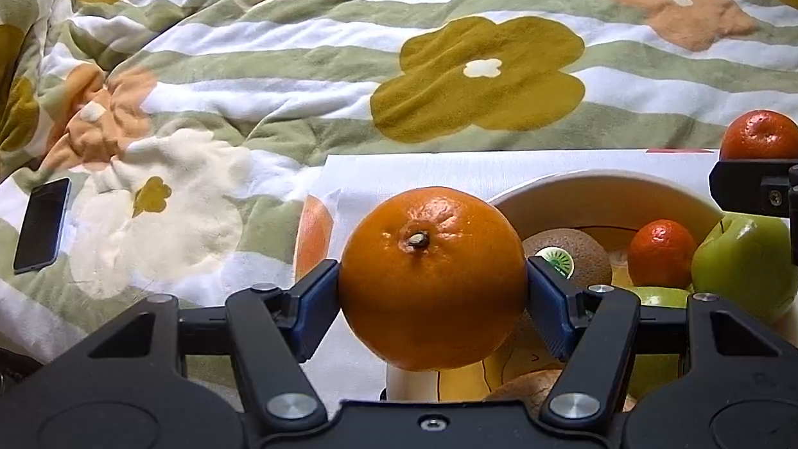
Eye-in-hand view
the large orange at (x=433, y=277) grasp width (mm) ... 52
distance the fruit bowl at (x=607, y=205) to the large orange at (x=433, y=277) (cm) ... 14.1
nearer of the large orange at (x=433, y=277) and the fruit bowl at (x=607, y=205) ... large orange
